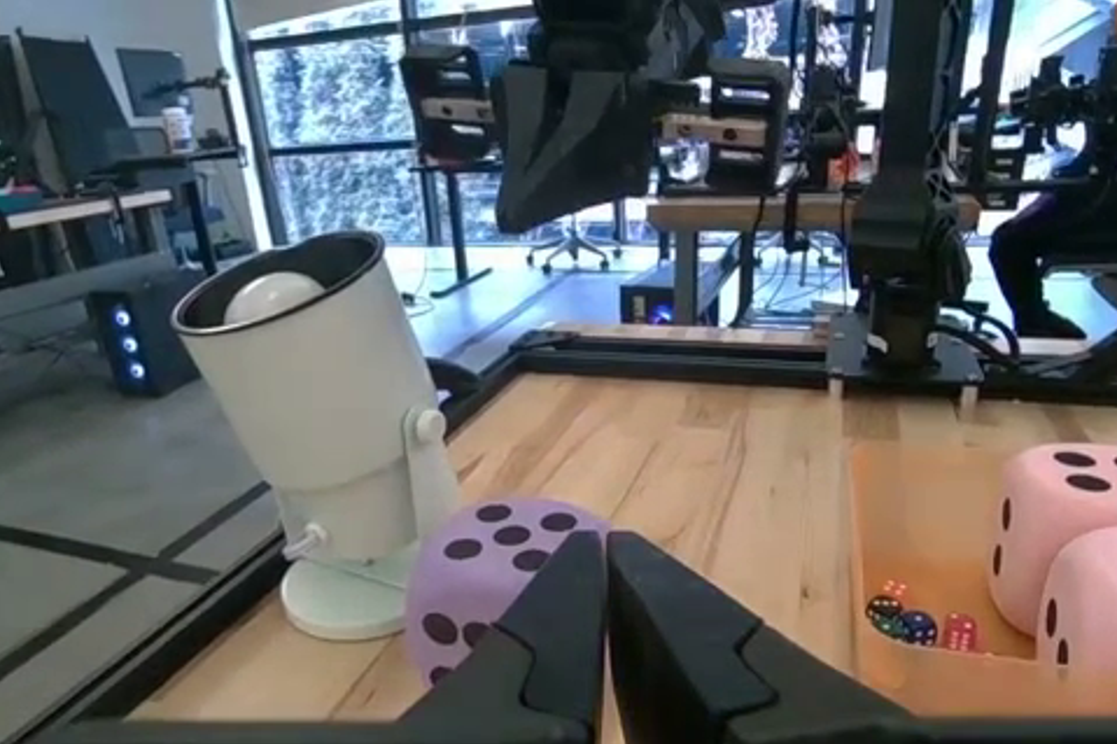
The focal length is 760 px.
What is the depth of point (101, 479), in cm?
262.1
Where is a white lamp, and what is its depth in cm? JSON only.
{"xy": [294, 327], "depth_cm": 32.9}
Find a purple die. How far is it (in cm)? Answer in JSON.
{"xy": [481, 558], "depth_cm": 32.4}
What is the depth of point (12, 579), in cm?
205.5
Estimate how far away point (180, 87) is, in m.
3.629
